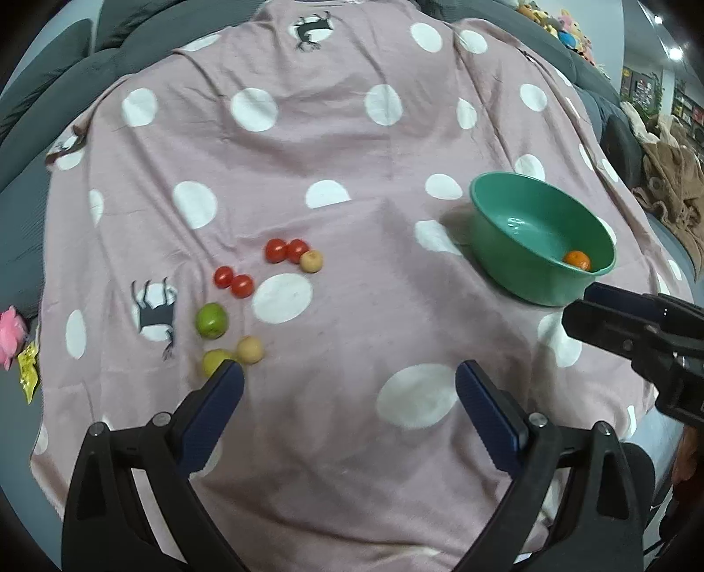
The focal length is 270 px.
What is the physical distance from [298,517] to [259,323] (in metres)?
0.193

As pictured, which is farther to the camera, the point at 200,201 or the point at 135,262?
the point at 200,201

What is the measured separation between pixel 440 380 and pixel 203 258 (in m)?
0.306

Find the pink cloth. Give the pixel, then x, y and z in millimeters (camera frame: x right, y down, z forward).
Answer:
[352, 154], at (0, -209, 388)

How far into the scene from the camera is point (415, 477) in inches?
5.77

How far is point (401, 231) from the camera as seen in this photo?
31.6 cm

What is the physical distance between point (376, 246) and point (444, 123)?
12.20 inches

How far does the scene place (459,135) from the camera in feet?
1.442

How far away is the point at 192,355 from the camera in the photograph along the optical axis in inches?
8.43

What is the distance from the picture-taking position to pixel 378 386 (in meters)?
0.210

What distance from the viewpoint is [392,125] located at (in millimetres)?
382

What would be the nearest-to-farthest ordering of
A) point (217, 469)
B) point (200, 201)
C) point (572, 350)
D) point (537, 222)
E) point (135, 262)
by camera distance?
point (217, 469)
point (572, 350)
point (135, 262)
point (200, 201)
point (537, 222)

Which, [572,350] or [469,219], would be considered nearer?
[572,350]

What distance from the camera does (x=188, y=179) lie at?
29.8 centimetres

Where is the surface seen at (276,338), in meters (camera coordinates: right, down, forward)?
(-0.075, 0.050, 0.257)

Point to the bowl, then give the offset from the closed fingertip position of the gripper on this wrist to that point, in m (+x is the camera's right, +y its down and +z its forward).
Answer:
[493,247], offset (0.143, -0.076, 0.116)

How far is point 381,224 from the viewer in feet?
1.110

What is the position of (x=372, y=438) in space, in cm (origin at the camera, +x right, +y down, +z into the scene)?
(1.3, 10.0, 15.9)

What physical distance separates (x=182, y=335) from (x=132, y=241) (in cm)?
16.3

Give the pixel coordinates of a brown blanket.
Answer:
(673, 185)
